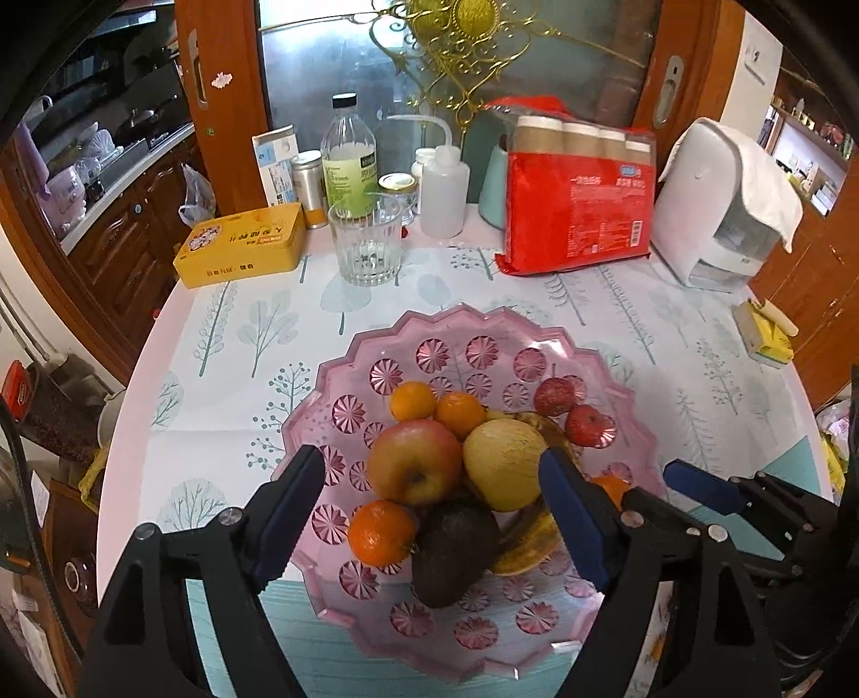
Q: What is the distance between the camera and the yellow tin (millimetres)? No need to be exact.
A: 352 mm
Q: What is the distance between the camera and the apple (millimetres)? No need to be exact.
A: 202 mm
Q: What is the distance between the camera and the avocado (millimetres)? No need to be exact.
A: 178 mm
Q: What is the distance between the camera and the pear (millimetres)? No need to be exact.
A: 198 mm
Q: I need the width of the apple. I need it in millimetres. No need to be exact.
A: 65 mm
